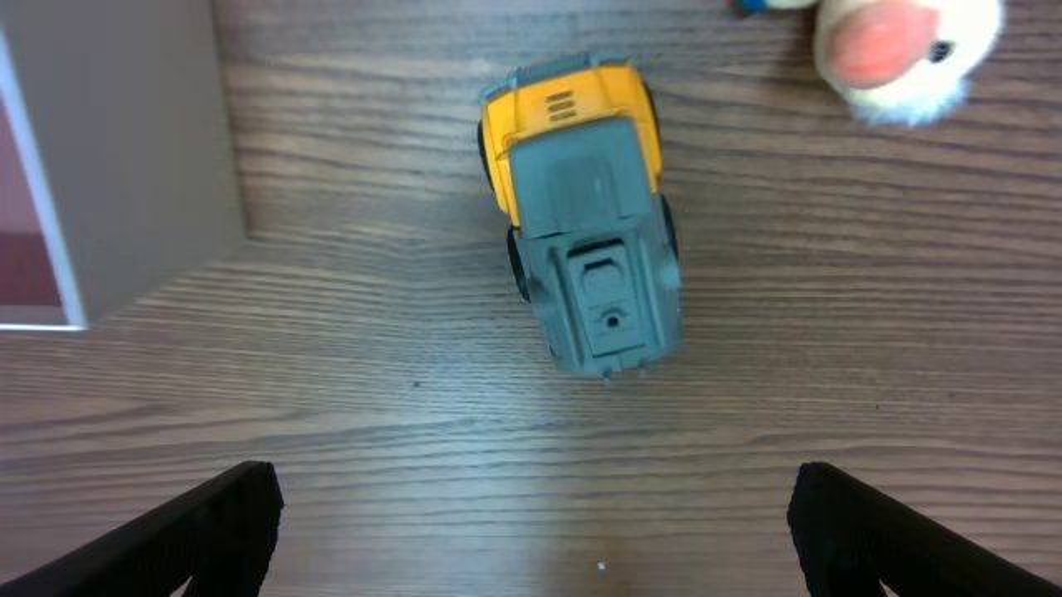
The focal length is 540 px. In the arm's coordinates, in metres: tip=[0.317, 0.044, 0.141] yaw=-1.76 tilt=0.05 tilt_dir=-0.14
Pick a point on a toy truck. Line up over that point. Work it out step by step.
Toy truck: pixel (569, 138)
Going straight down, the gripper lands at: (528, 305)
Gap right in the image ≈ 0.011 m
Gap up in the image ≈ 0.053 m
Image right, in the arm's axes = (cos(yaw), sin(yaw)) = (cos(-1.76), sin(-1.76)) = (-0.188, -0.982)
Image up, in the arm's axes = (-sin(yaw), cos(yaw)) = (0.982, -0.188)
Move = gap right × image right + gap up × image up = 0.011 × (-0.188, -0.982) + 0.053 × (0.982, -0.188) = (0.050, -0.021) m
Goal = tip + move = (0.317, 0.044) + (0.050, -0.021) = (0.367, 0.023) m
Distance to move = √(0.050² + (-0.021)²) = 0.054 m
Lined up to begin with (within 0.02 m)? 0.054 ≥ 0.02, so no
